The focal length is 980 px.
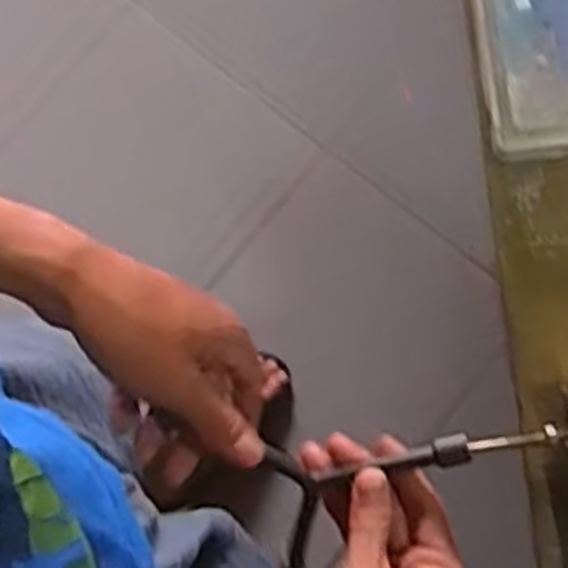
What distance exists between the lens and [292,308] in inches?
61.87

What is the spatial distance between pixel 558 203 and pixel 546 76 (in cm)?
7.0

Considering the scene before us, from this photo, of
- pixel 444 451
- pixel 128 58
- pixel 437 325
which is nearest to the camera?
pixel 444 451

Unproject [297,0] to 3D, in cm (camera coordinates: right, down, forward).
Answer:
(2.4, -46.6, 162.1)

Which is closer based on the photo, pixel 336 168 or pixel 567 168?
pixel 567 168

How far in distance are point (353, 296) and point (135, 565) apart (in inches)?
40.68

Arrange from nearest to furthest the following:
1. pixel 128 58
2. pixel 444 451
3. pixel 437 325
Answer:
1. pixel 444 451
2. pixel 437 325
3. pixel 128 58

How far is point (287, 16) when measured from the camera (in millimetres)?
1618

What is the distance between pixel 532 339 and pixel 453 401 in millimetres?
968

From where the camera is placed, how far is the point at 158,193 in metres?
1.623

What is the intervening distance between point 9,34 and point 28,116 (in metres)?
0.145

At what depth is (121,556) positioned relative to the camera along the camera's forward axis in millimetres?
536

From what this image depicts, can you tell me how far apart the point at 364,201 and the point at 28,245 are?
1.141m

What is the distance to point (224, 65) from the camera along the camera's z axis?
163.0 centimetres

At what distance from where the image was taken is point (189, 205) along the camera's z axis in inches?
63.48

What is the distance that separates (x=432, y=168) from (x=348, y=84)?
197 mm

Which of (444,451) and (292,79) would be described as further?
(292,79)

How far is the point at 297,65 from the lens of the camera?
1602mm

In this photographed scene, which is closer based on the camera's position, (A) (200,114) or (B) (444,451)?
(B) (444,451)

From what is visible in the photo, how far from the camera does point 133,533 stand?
56.2 centimetres

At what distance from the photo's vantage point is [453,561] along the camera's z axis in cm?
50.1

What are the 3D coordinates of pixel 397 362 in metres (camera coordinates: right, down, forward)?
(0.178, 0.123, 1.521)

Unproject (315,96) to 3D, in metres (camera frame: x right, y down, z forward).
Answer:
(0.052, -0.302, 1.584)
